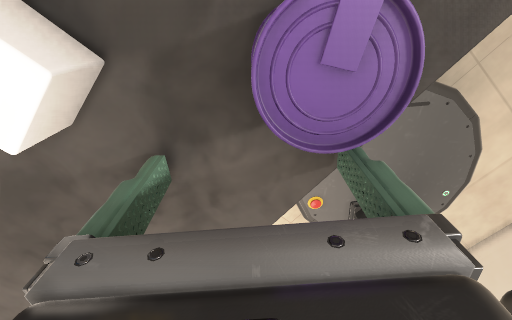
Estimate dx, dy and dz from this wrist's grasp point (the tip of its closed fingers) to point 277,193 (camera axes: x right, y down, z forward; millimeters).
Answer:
(18, 24, 22)

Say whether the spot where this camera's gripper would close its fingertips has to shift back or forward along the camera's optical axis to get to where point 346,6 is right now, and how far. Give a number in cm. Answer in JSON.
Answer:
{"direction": "back", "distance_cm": 8.3}

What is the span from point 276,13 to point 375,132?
5.9cm

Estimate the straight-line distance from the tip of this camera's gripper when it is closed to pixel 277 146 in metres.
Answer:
0.02

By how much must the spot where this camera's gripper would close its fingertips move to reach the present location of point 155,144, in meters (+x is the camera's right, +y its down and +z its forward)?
(-0.064, -0.011, 0.002)

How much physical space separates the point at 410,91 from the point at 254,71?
5.9 centimetres

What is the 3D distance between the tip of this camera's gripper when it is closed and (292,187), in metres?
0.04

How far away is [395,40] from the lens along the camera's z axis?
0.09m

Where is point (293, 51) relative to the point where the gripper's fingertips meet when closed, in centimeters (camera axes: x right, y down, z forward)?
(1.6, -3.9, -7.5)

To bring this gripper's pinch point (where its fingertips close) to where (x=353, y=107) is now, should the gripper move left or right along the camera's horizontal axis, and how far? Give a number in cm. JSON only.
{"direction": "right", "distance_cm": 4.1}

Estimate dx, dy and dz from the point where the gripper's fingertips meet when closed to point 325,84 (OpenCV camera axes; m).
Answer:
(0.029, -0.029, -0.069)

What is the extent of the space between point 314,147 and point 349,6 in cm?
5.1

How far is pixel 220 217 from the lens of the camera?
0.20 metres

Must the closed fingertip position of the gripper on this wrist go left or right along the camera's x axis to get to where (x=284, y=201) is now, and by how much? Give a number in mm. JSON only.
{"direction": "right", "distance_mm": 24}

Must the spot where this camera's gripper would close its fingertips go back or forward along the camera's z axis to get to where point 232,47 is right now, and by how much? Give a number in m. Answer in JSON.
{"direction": "back", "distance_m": 0.025}

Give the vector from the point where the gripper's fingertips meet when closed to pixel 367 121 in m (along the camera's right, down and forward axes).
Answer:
(0.048, -0.017, -0.062)

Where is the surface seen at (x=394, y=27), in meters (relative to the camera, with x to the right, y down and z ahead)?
(0.048, -0.046, 0.086)

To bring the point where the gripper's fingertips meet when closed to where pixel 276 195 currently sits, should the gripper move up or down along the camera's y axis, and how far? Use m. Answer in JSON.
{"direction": "down", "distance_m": 0.026}

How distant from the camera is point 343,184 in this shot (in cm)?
74.8

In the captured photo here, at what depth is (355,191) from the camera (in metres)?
0.13
